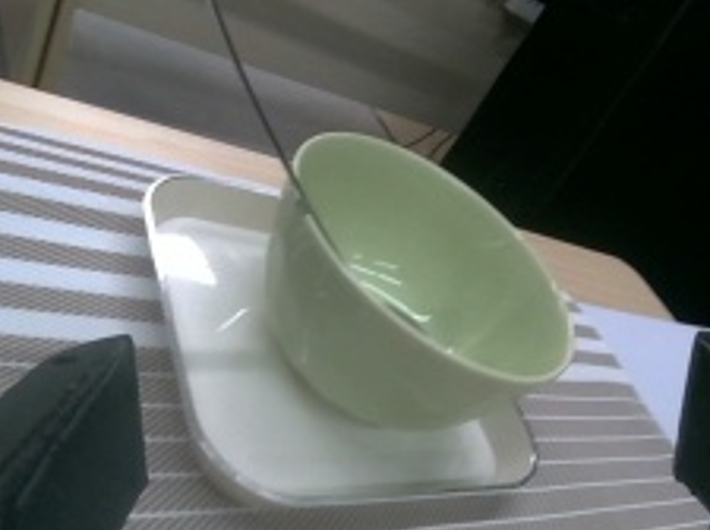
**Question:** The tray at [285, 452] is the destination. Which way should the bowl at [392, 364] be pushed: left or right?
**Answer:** left

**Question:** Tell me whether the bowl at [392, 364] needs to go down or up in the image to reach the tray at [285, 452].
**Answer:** down

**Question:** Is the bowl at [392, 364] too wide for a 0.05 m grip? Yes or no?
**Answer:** yes

